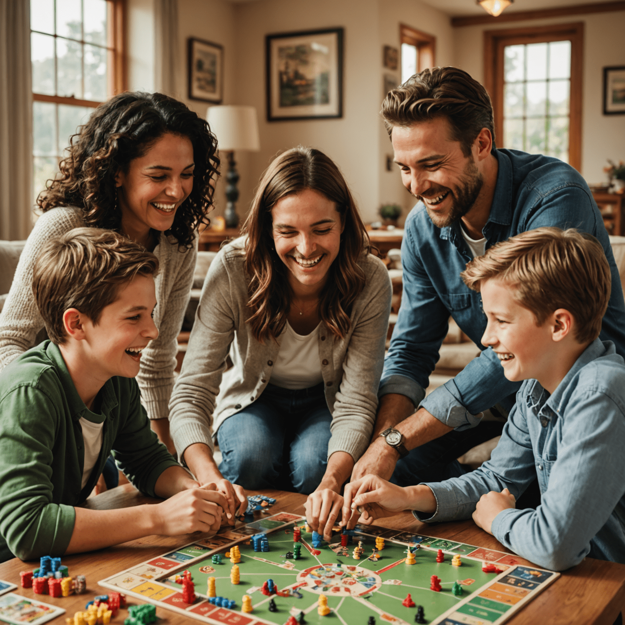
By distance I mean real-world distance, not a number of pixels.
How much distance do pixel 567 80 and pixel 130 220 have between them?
7198 millimetres

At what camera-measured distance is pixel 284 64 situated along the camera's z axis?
7.03m

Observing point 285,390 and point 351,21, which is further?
point 351,21

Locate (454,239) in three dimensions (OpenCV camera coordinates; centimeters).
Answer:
(38, -19, 196)

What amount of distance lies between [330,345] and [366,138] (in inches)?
204

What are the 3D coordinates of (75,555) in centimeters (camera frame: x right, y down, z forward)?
(-40, 41, 123)

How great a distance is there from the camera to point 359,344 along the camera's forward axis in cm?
193

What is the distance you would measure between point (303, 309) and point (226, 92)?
561 cm

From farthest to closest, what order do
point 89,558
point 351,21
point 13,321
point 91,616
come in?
1. point 351,21
2. point 13,321
3. point 89,558
4. point 91,616

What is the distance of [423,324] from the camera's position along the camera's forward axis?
6.97 ft

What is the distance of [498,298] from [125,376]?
708 mm

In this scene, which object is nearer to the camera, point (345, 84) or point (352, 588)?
point (352, 588)

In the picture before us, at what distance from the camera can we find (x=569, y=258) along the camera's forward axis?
1258 mm

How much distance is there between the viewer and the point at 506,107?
8328mm

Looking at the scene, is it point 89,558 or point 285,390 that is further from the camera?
point 285,390

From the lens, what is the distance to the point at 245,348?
2.00m

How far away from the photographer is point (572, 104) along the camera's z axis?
26.2ft

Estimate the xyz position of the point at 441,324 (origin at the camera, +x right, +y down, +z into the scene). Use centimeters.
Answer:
(38, 3, 215)

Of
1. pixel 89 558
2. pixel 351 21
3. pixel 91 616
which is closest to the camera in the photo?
pixel 91 616

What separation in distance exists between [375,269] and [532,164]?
49 cm

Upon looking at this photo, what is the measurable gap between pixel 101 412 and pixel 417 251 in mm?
1016

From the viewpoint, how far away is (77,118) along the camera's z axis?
18.6ft

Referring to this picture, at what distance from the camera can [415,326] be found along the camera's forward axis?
2125 mm
